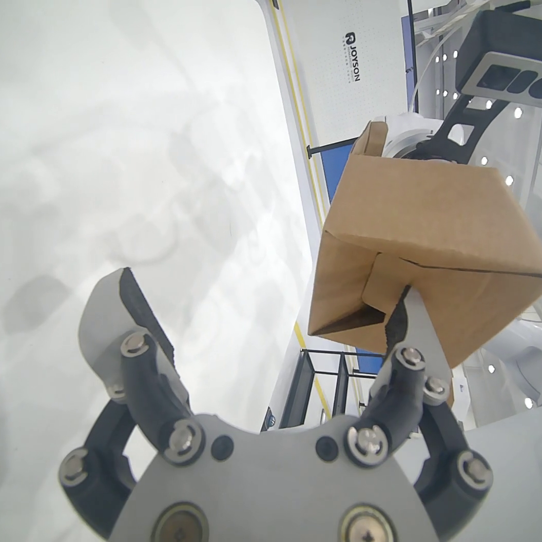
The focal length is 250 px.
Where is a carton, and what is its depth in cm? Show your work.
Pixel: (424, 242)
Opposite edges: (324, 224), (538, 298)
Apparent size = sqrt((538 - 324)^2 + (298 - 224)^2) = 226 px
Real size ≈ 8.2 cm
Depth = focal length * real size / apparent size = 250 * 8.2 / 226 = 9.1 cm
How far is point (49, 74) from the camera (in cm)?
13.5
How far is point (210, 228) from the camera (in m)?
0.29
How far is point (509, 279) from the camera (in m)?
0.08
